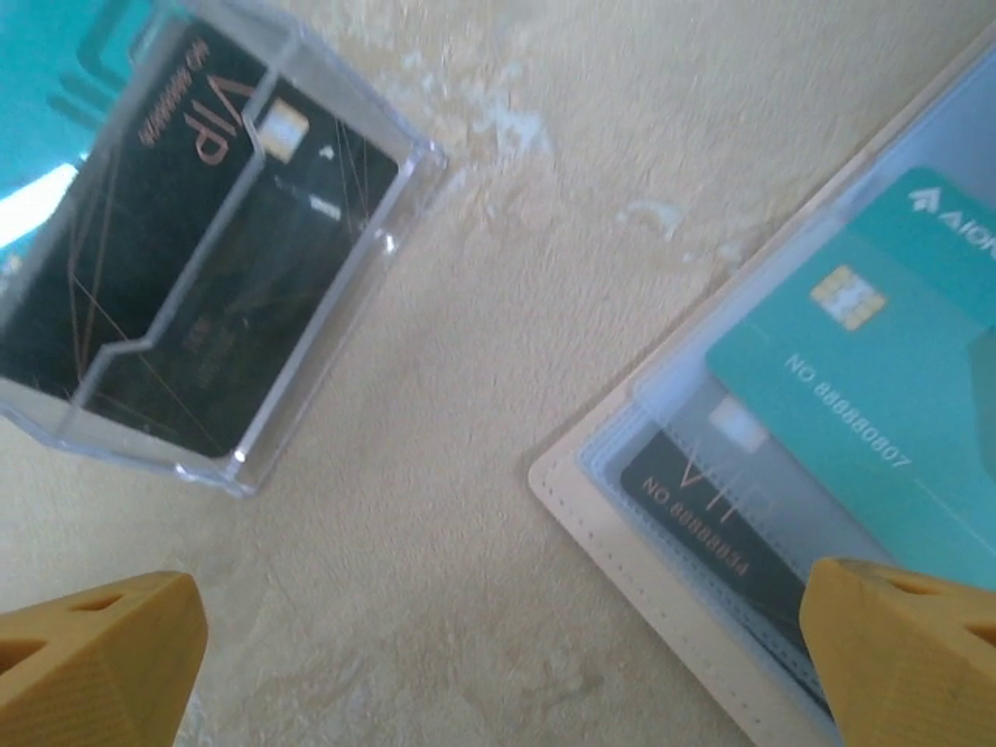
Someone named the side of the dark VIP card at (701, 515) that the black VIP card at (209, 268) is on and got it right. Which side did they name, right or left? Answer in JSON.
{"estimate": "left"}
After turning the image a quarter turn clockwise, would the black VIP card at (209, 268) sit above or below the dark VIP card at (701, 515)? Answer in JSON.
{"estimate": "above"}
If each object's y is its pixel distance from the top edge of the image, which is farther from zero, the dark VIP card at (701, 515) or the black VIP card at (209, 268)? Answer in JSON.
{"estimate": "the dark VIP card"}
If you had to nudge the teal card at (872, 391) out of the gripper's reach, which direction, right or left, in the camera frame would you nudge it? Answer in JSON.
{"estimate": "right"}
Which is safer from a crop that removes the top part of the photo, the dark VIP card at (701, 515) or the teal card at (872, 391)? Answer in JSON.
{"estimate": "the dark VIP card"}
